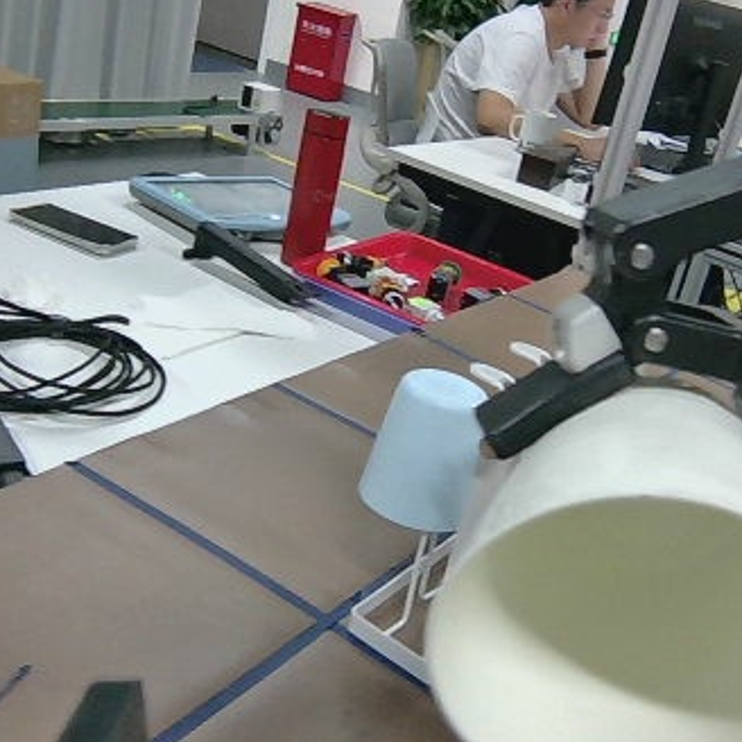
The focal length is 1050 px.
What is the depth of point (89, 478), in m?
0.761
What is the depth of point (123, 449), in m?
0.807
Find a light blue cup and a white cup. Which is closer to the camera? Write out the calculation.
Light blue cup: at (417, 482), depth ≈ 64.4 cm
White cup: at (643, 589), depth ≈ 21.3 cm
Comparison: 21.3 < 64.4
Closer to the camera: white cup
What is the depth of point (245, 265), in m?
1.394
